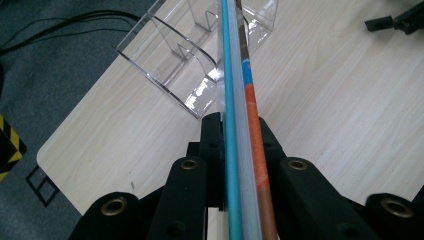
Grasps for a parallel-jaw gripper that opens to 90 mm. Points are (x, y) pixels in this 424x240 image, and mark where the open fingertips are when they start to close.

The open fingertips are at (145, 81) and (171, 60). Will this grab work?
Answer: No

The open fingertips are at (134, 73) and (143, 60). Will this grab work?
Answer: Yes

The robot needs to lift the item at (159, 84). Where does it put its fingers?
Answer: [[148, 93], [166, 73]]

